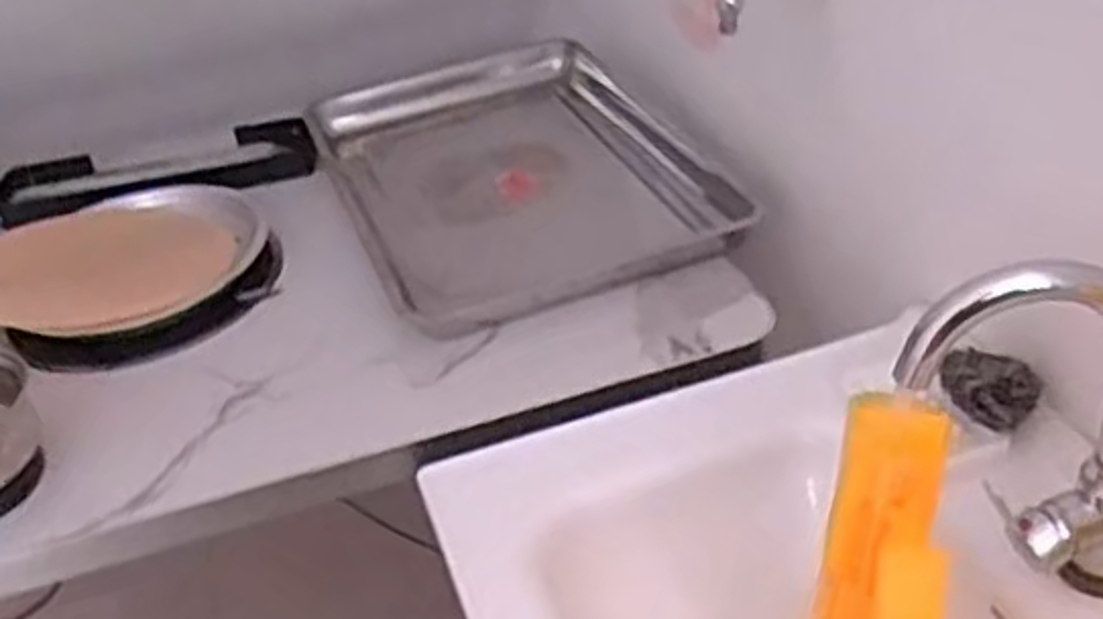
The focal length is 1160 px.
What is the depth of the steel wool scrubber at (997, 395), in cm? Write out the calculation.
Edge pixels: (943, 360), (1036, 407)
Real span ≈ 8.0 cm
Span in the image = sqrt((1036 - 943)^2 + (407 - 360)^2) = 104 px
Distance = focal length * real span / span in the image = 1160 * 8.0 / 104 = 89.2 cm
